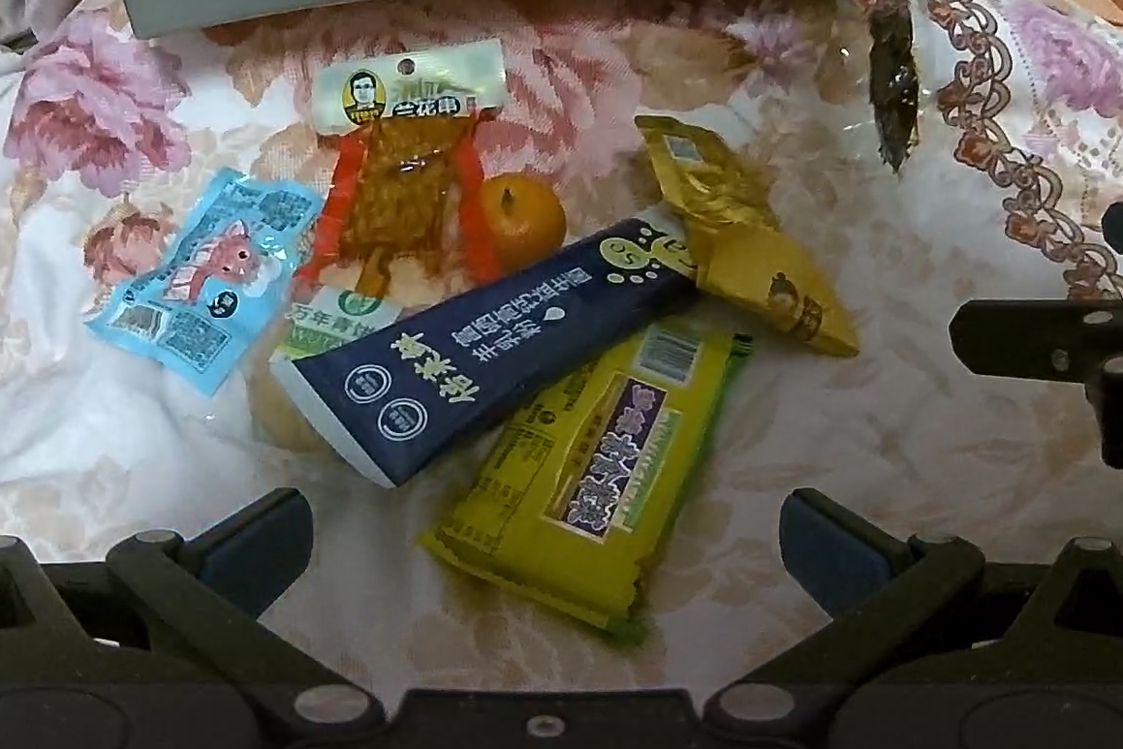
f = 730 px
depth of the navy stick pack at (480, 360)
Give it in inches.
7.2 inches

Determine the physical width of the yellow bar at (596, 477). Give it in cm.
4.8 centimeters

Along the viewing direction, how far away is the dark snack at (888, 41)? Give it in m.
0.249 meters

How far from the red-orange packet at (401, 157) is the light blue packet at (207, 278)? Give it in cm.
8.4 centimeters

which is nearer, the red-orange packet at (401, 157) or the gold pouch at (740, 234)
the gold pouch

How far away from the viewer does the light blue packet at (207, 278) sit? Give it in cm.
22.9 centimeters

